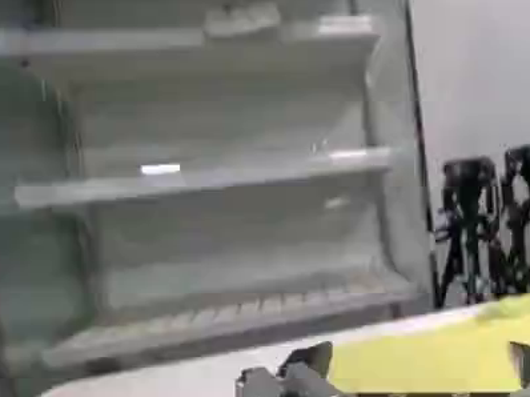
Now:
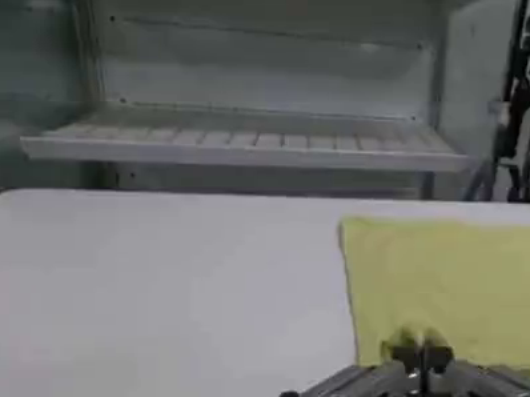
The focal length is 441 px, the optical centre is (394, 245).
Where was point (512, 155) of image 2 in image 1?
[461, 271]
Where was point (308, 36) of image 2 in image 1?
[271, 218]
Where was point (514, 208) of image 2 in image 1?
[439, 316]
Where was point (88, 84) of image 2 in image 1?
[92, 295]
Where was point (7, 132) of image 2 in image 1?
[30, 350]
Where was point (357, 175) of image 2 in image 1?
[333, 320]
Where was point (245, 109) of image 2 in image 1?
[227, 286]
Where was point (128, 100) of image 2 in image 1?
[128, 301]
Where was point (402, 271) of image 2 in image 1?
[347, 377]
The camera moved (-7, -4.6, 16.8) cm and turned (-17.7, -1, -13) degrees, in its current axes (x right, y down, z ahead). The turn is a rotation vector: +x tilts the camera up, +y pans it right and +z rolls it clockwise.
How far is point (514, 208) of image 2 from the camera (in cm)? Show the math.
Same point in image 1: (439, 316)
Lens distortion: small
With the camera's turn undone = (439, 316) rotated by (17.7, 1, 13) degrees = (445, 189)
Shift in x = 445 - 514 = -69 px
Pixels from centre = 445 - 394 = 51 px
Depth = (focal length * move right - pixels from centre * move ahead) / shift = (441 * (-7) - 51 * 16.8) / (-69) = (-3087 - 856.8) / (-69) = -3943.8 / (-69) = 57.2 cm
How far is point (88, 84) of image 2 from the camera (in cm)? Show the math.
Same point in image 1: (92, 295)
Lens distortion: small
With the camera's turn undone = (92, 295) rotated by (17.7, 1, 13) degrees = (104, 88)
Shift in x = 104 - 88 = 16 px
Pixels from centre = 104 - 394 = -290 px
Depth = (focal length * move right - pixels from centre * move ahead) / shift = (441 * (-7) - (-290) * 16.8) / 16 = (-3087 - (-4872)) / 16 = 1785 / 16 = 111.6 cm
